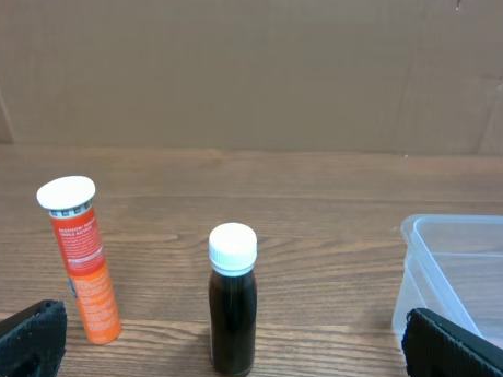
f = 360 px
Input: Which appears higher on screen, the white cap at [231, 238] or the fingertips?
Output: the white cap at [231, 238]
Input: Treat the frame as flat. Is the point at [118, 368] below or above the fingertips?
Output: below
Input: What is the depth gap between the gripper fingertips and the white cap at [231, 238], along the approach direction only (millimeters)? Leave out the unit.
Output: 110
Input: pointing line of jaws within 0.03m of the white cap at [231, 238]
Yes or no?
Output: no
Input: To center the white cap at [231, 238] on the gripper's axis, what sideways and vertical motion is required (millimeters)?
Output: left by 1, down by 45
